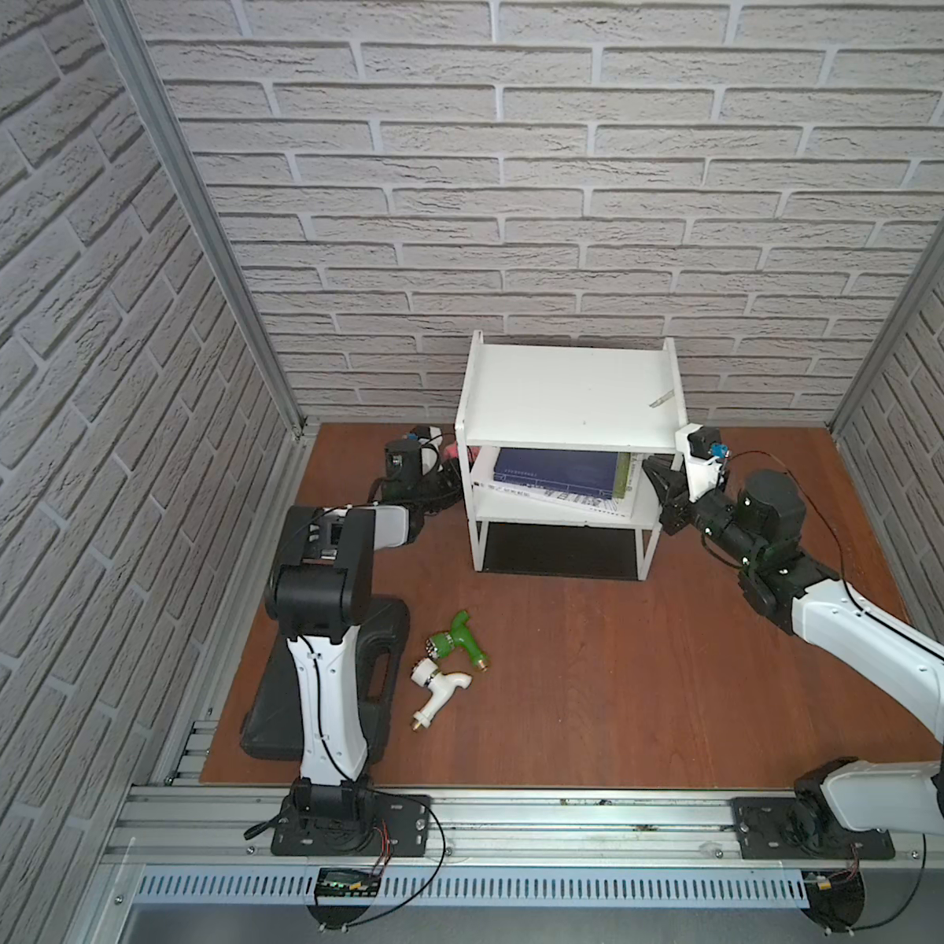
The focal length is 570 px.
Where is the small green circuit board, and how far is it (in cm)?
(330, 881), 73.5 cm
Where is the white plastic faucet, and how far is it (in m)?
(440, 685), 0.859 m
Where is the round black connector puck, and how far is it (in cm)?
(836, 900), 71.2 cm
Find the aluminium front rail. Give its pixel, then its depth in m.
(529, 832), 0.768 m
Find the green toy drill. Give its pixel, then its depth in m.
(440, 645), 0.883 m
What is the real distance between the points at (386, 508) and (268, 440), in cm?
54.1
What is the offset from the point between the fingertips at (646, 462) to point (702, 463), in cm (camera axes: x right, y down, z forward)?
4.3, 0.4, -12.7
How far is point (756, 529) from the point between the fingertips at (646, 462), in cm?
20.2
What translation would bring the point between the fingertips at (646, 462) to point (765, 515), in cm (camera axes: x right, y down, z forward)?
9.6, 6.2, -17.9
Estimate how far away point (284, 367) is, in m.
1.16
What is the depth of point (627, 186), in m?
0.88
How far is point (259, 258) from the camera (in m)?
0.97
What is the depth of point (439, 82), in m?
0.77
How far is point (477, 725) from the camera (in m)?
0.84
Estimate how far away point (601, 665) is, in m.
0.90
